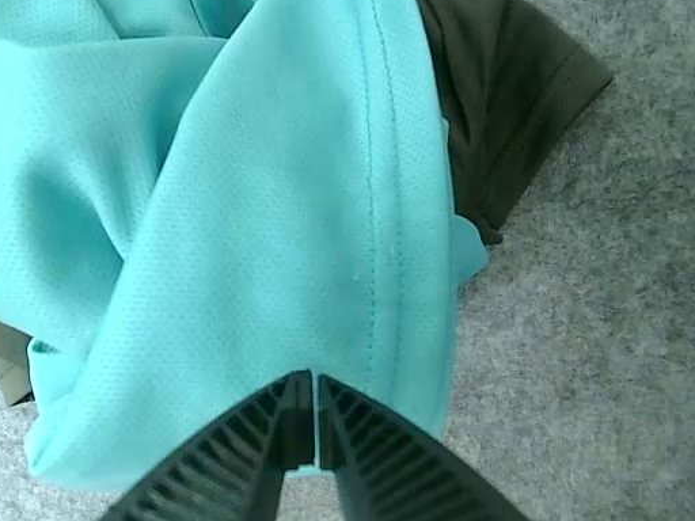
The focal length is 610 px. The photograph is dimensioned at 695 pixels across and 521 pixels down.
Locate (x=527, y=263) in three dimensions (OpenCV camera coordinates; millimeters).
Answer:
(75, 1, 254)

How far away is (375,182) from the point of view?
0.144 metres

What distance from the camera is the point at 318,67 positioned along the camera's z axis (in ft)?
0.516

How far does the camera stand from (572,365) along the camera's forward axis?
25.3 centimetres

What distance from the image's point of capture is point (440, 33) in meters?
0.207

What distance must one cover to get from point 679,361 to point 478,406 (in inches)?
3.24

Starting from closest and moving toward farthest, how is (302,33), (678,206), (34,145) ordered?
(34,145) < (302,33) < (678,206)

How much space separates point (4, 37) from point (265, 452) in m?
0.128

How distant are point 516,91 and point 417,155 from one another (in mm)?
122

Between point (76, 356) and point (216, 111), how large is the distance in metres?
0.063

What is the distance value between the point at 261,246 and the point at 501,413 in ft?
0.547

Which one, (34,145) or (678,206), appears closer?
(34,145)

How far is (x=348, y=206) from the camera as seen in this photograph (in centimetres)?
13.9

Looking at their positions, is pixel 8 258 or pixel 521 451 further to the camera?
pixel 521 451

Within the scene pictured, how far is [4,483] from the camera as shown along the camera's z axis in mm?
288

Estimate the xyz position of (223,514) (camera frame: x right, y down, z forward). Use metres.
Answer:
(-0.017, 0.035, 0.083)

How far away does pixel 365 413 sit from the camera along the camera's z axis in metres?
0.110

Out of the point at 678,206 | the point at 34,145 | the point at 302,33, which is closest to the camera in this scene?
the point at 34,145

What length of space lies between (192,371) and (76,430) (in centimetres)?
2.5

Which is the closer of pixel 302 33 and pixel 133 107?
pixel 133 107

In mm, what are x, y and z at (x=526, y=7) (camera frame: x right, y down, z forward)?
(70, -100, 247)

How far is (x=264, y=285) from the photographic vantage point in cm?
12.8

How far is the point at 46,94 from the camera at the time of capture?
0.123 meters
